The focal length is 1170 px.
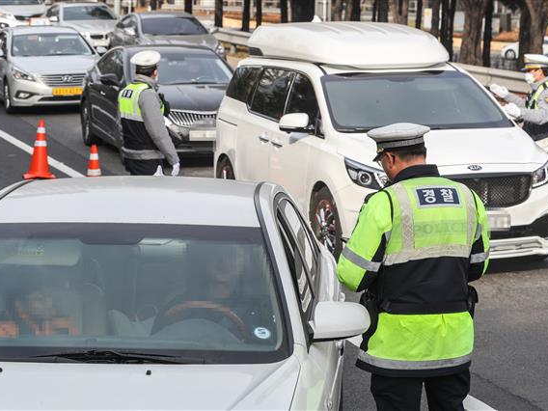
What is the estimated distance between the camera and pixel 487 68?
24916 millimetres

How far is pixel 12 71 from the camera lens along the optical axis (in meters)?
22.3

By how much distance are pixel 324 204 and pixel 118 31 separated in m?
20.8

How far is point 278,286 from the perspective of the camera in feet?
15.4

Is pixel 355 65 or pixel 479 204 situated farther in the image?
pixel 355 65

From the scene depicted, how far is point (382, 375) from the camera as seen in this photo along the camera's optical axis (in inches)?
190

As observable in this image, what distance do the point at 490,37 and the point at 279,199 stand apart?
34.7 metres

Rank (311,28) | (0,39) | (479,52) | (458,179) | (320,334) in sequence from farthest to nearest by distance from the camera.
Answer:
(479,52) → (0,39) → (311,28) → (458,179) → (320,334)

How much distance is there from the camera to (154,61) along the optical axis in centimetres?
1067

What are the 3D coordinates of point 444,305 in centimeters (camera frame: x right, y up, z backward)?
(70, -41, -479)

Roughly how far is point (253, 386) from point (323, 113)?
6590mm

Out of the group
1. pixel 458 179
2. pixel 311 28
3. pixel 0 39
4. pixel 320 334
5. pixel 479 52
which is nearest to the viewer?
pixel 320 334

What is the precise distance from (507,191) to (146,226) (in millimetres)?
5607

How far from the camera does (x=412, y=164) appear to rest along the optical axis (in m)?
4.93

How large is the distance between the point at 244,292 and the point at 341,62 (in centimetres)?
649

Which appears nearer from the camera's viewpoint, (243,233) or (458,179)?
(243,233)

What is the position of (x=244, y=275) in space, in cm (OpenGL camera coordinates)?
(-12, -29, -480)

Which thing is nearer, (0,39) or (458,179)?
(458,179)

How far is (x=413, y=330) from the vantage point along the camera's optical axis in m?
4.76

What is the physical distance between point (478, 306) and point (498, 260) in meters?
1.58

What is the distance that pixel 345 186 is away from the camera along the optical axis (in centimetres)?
985

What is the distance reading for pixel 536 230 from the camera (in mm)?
9990

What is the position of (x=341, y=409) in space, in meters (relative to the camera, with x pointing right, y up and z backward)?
(0.33, -0.99, -5.68)
